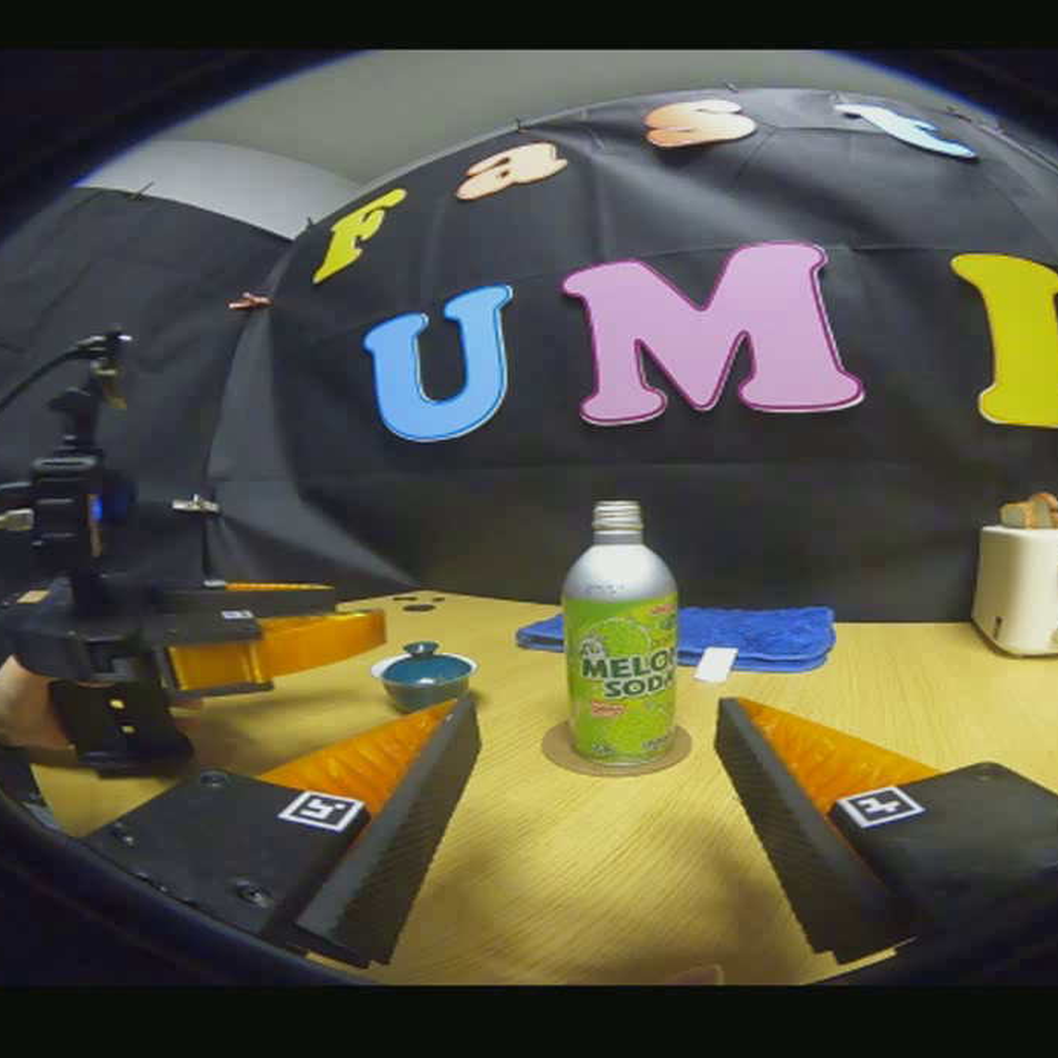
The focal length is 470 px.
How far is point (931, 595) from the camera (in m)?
0.489
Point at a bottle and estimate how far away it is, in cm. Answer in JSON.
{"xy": [621, 636], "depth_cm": 23.6}
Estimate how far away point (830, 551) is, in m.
0.532
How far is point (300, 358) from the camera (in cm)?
65.6
